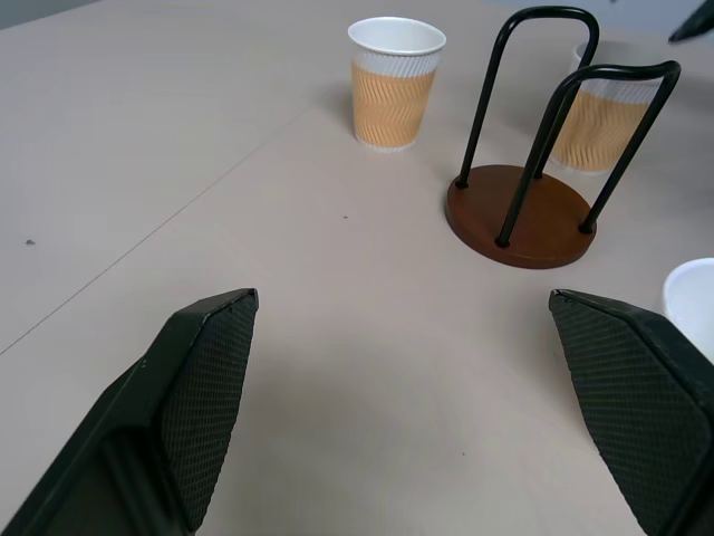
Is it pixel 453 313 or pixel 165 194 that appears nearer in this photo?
pixel 453 313

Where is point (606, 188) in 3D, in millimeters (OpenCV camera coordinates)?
(150, -50, 263)

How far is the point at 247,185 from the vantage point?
0.331 metres

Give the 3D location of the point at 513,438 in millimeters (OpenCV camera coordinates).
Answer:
(74, 79, 207)

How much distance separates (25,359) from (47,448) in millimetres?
56

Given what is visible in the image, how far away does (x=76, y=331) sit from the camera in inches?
9.44

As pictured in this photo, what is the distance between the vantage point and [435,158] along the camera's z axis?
365 millimetres

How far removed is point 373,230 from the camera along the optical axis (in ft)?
0.992

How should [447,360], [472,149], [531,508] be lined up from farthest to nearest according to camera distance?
[472,149]
[447,360]
[531,508]

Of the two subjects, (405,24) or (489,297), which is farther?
(405,24)

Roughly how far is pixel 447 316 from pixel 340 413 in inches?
3.41

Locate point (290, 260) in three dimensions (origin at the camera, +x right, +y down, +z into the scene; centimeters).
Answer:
(-4.2, -0.6, 27.9)

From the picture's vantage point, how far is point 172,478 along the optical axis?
0.207 feet

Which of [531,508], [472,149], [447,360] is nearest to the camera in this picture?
[531,508]

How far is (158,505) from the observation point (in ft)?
0.207

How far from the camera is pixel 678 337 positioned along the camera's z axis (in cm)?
7.2

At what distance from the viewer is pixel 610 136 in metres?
0.322

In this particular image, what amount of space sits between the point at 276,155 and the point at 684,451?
1.116ft

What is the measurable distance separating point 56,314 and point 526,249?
0.282 metres

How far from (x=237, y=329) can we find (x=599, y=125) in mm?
325

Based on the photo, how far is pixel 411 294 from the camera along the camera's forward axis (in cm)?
26.4

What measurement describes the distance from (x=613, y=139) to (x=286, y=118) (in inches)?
10.58
